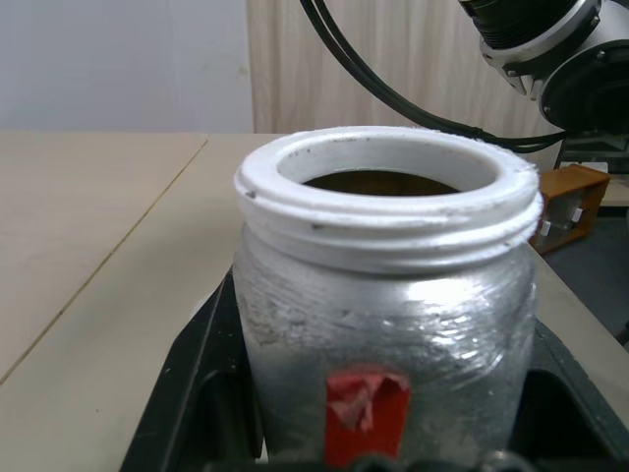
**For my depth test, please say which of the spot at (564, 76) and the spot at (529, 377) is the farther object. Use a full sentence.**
Between the spot at (529, 377) and the spot at (564, 76), the one that lies farther from the camera is the spot at (564, 76).

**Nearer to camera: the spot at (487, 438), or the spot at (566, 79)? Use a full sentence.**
Between the spot at (487, 438) and the spot at (566, 79), the lens is nearest to the spot at (487, 438).

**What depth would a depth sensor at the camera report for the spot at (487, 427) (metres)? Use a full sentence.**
Seen from the camera, the spot at (487, 427) lies at a depth of 0.060 m.

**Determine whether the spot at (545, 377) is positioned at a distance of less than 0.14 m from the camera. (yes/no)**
Yes

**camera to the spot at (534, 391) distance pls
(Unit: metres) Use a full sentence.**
Relative to the camera, the spot at (534, 391) sits at a depth of 0.065 m.

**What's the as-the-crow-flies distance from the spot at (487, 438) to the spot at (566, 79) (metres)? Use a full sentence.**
distance from the spot at (487, 438) to the spot at (566, 79) is roughly 0.222 m

